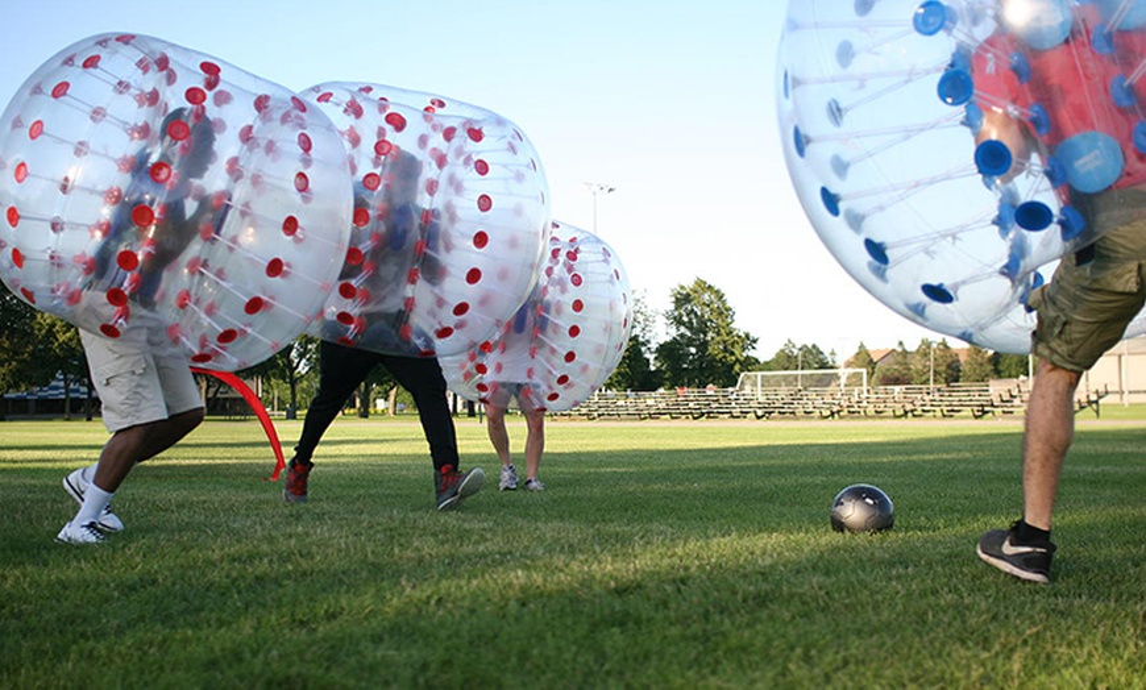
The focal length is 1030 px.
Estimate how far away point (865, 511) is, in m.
5.46
